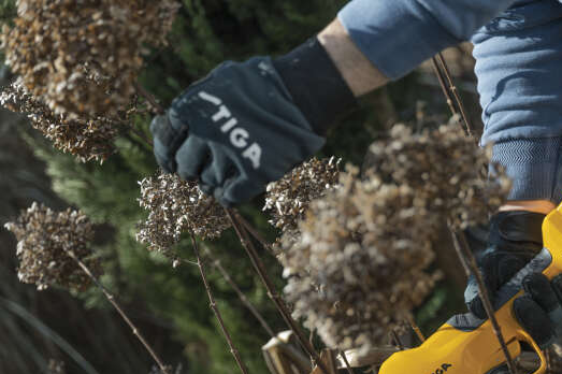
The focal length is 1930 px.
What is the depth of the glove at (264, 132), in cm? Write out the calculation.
Edges: (161, 169), (327, 54)
Physical size ~ 18.0 cm
Apparent size = sqrt((327 - 161)**2 + (169 - 54)**2) = 202 px
Distance from the camera = focal length * physical size / apparent size = 1930 * 18.0 / 202 = 172.0 cm
